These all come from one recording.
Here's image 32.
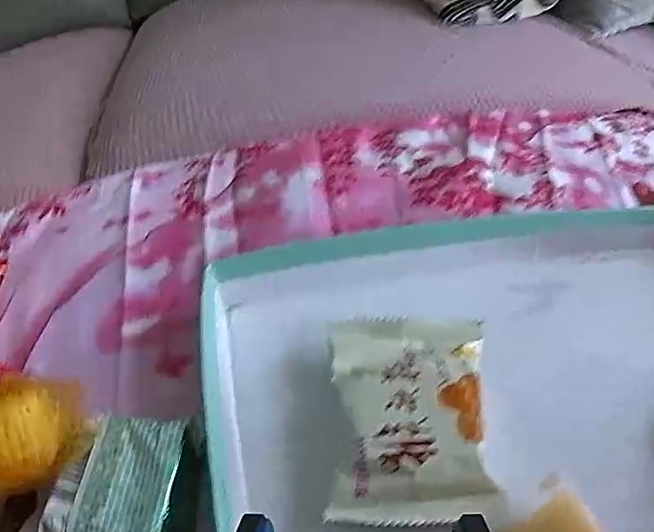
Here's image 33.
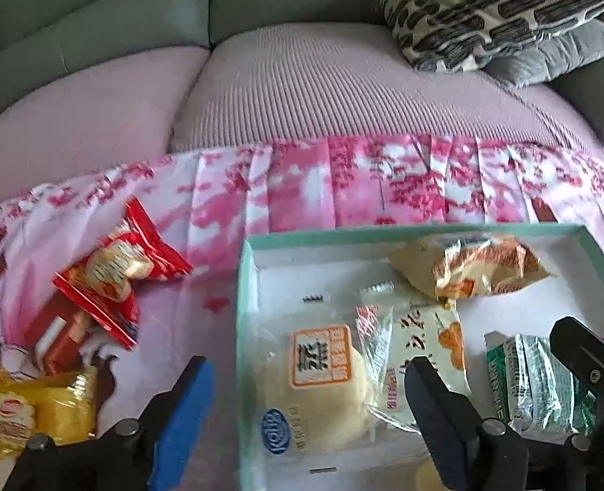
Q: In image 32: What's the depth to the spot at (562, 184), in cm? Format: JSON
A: {"estimate_cm": 32.1}
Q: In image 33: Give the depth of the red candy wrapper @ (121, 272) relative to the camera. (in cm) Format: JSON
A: {"estimate_cm": 17.8}
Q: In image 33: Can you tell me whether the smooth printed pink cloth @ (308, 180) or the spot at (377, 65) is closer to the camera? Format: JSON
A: {"estimate": "smooth printed pink cloth @ (308, 180)"}
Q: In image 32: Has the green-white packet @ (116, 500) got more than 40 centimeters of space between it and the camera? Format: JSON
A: {"estimate": false}
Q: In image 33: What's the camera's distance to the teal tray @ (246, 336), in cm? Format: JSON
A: {"estimate_cm": 17.1}
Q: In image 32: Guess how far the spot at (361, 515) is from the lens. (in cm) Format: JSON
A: {"estimate_cm": 16.3}
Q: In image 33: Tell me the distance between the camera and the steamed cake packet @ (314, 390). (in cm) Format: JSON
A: {"estimate_cm": 12.5}
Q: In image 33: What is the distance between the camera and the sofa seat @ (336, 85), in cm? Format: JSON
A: {"estimate_cm": 40.8}
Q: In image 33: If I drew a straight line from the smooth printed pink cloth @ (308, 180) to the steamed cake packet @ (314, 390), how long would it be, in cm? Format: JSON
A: {"estimate_cm": 19.1}
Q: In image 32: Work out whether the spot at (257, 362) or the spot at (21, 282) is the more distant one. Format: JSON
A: {"estimate": "spot at (21, 282)"}
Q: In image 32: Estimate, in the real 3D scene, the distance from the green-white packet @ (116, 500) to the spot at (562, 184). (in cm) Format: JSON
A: {"estimate_cm": 30.6}
